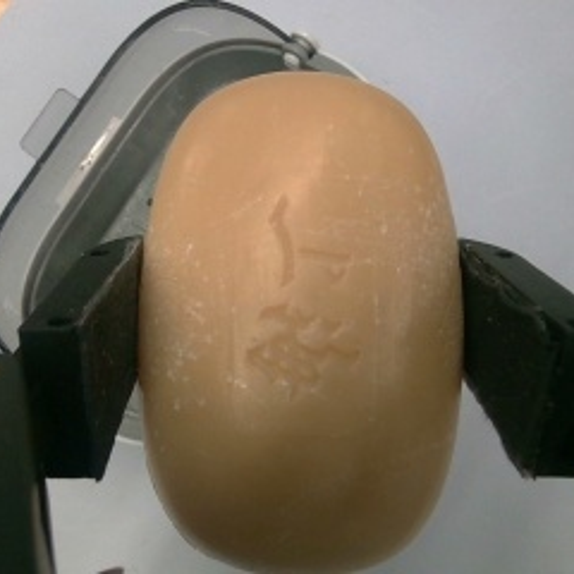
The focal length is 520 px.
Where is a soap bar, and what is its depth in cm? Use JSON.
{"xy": [302, 328], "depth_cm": 8.1}
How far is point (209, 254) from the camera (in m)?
0.09
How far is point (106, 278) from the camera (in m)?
0.09
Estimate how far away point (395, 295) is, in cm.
8.5
